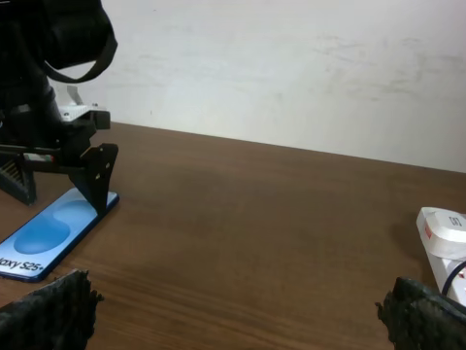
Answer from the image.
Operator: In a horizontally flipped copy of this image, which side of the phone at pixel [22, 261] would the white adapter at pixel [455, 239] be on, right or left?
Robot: Left.
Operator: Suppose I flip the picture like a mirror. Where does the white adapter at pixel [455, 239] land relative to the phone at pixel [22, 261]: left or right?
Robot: Left.
